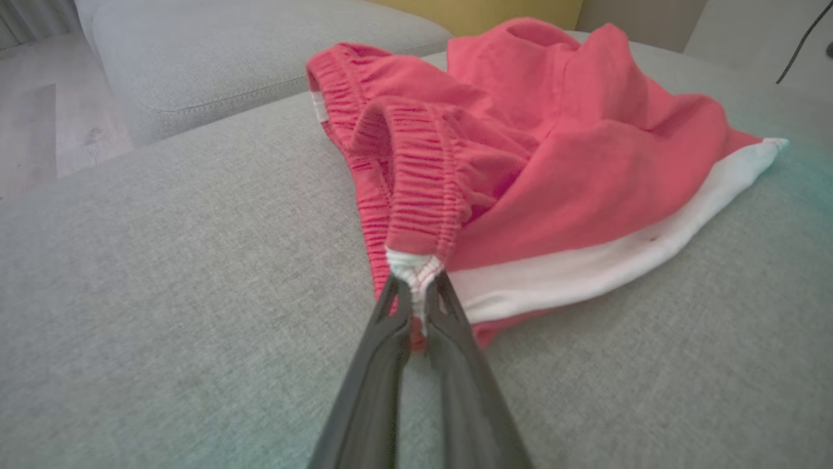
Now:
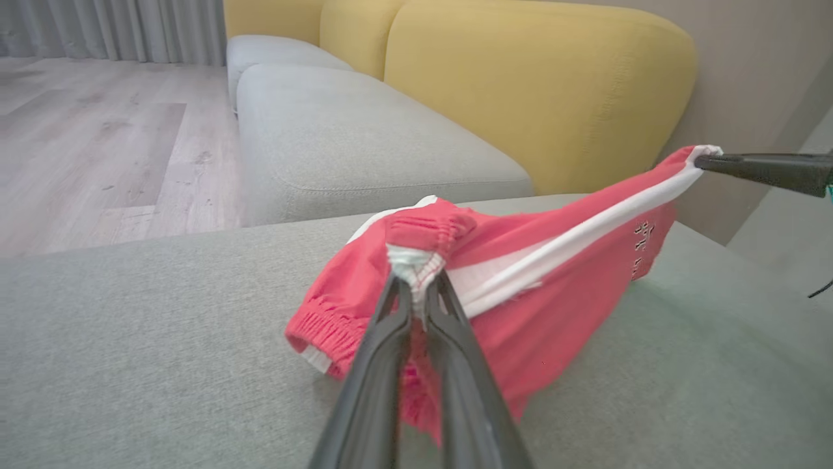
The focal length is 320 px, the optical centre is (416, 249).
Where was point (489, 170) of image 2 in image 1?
[403, 36]
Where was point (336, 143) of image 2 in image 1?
[207, 47]
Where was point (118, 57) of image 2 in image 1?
out of view
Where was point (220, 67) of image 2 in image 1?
[82, 31]
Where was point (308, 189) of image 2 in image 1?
[184, 108]
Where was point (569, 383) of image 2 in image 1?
hidden
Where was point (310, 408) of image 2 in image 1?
[162, 316]
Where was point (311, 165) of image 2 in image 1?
[180, 80]
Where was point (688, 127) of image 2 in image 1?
out of view
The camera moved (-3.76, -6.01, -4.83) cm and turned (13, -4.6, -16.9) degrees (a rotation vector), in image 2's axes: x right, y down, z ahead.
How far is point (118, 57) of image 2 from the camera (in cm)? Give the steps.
In image 1: out of view, so can't triangulate
Depth ≈ 236.9 cm
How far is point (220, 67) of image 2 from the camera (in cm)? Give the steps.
In image 1: (82, 31)
Lens distortion: too large to triangulate
Depth ≈ 261.9 cm
